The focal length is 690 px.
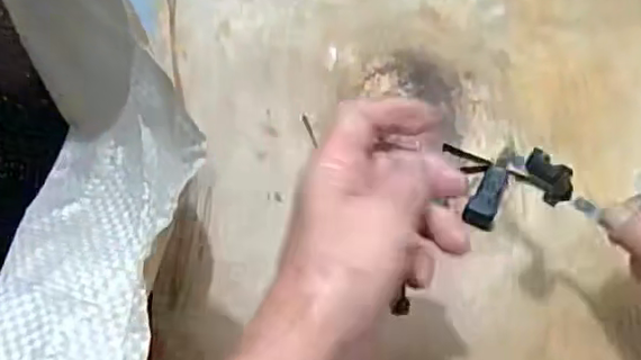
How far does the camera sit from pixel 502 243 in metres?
0.47

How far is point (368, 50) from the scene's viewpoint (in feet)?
1.75

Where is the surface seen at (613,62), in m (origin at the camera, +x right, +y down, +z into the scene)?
(0.228, -0.091, 0.533)

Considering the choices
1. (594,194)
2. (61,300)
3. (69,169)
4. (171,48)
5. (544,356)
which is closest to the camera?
(61,300)

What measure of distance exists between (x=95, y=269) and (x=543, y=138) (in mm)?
346

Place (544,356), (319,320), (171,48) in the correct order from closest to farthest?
1. (319,320)
2. (544,356)
3. (171,48)

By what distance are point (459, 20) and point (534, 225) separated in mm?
178

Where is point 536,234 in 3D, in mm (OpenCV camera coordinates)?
(148, 37, 468)

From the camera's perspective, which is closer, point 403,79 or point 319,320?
point 319,320

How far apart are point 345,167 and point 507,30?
0.31 m

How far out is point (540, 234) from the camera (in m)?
0.47

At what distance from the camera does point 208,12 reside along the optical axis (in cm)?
54.5

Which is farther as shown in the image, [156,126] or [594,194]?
[594,194]

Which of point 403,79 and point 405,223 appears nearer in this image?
point 405,223

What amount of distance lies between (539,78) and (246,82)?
8.78 inches

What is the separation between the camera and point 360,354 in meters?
0.43

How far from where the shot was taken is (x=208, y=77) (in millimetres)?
519

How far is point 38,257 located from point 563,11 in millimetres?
442

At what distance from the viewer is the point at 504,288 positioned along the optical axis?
0.46m

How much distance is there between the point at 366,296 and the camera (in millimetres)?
247

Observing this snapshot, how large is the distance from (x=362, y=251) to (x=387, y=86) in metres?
0.28

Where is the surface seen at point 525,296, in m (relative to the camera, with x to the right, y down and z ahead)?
(0.135, 0.077, 0.451)

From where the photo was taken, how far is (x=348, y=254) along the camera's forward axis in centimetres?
25.4
